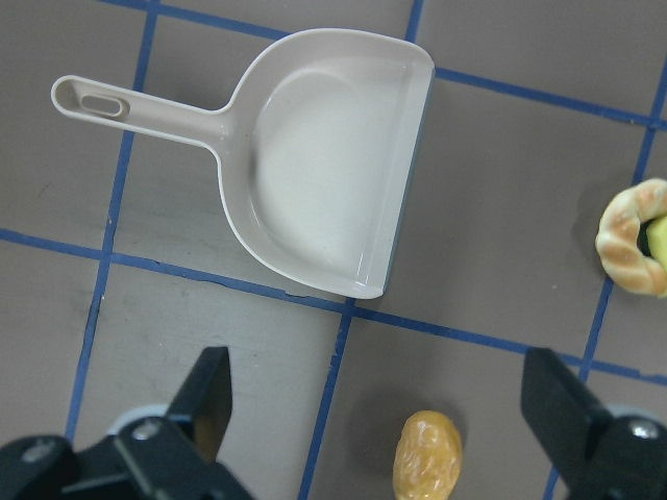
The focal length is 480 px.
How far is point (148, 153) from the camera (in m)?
0.463
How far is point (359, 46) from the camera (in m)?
0.464
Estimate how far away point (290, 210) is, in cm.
47.1
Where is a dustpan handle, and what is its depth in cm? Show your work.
Location: (79, 98)
Edges: (51, 91), (216, 132)
Span in pixels = √((216 − 51)² + (132 − 91)²) = 170 px
Actual span ≈ 15.5 cm
Distance from the camera = focal length × actual span / span in pixels = 480 × 15.5 / 170 = 43.8 cm
